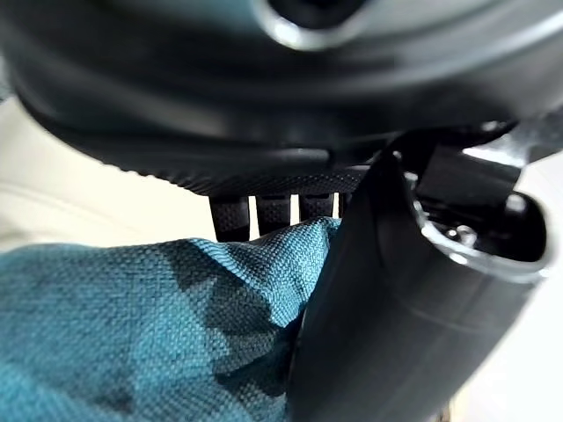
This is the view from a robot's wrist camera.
depth to the spot at pixel [438, 341]: 6 cm
the spot at pixel [509, 289] depth: 5 cm
the spot at pixel [119, 80] z-depth: 5 cm
the spot at pixel [88, 379] camera distance: 6 cm
3D distance between the spot at pixel [438, 341] and the spot at pixel [119, 80]: 9 cm
the spot at pixel [236, 112] distance from viewpoint: 6 cm
the spot at pixel [505, 192] camera range: 6 cm
